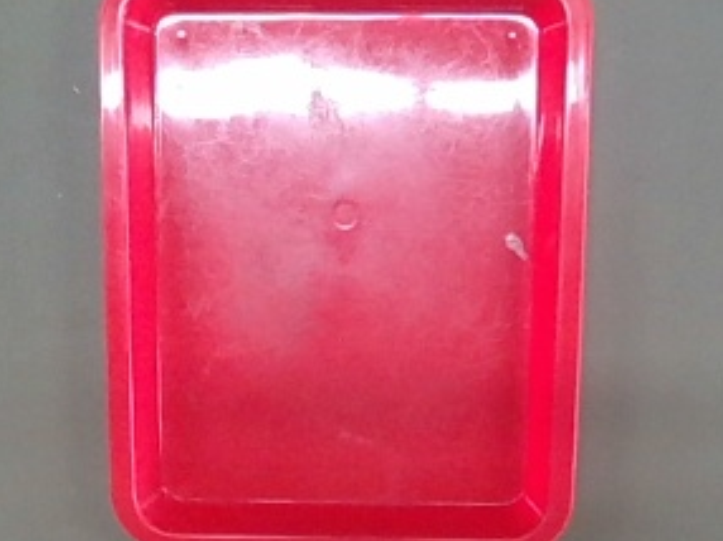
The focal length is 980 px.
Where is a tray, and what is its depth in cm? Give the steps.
Pixel: (347, 137)
Edge pixels: (107, 256), (582, 256)
Size in pixels = 582 − 107 = 475 px
True size ≈ 26.2 cm
Distance = focal length × true size ÷ size in pixels = 980 × 26.2 ÷ 475 = 54.1 cm
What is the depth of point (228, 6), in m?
0.543
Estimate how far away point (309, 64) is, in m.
0.551
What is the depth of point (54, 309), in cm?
57.8
